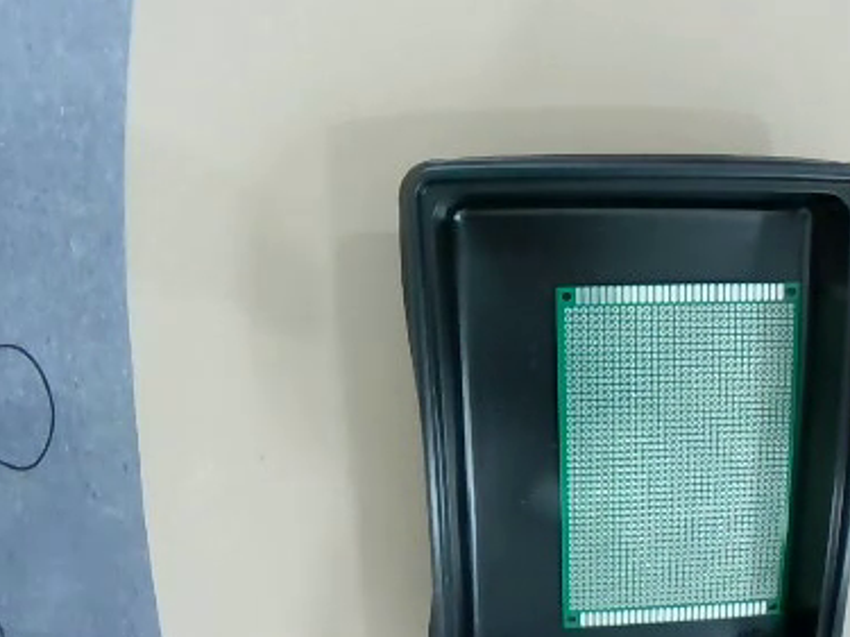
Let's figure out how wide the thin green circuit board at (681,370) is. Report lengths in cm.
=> 7.9
